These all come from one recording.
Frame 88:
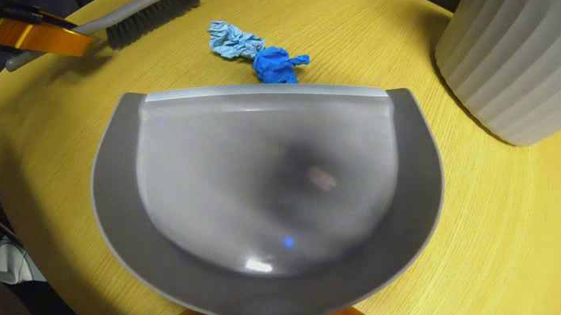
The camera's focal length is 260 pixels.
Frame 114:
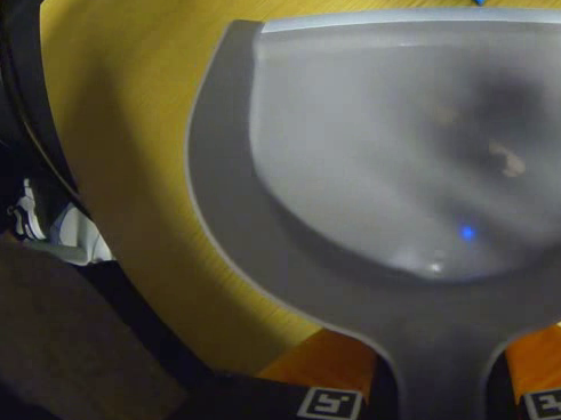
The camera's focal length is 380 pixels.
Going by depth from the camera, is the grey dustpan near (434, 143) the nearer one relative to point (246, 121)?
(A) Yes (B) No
(A)
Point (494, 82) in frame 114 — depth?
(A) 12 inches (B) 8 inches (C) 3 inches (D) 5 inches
(D)
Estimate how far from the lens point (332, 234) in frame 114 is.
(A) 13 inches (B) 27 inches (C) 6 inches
(C)
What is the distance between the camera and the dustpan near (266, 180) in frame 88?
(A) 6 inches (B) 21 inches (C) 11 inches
(A)
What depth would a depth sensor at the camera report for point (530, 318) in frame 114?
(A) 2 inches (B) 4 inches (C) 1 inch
(B)
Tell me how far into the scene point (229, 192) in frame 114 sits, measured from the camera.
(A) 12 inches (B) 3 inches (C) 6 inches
(C)
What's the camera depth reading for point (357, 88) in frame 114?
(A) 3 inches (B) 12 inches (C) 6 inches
(C)
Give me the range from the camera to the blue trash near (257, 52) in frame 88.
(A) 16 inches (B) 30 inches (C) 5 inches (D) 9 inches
(D)
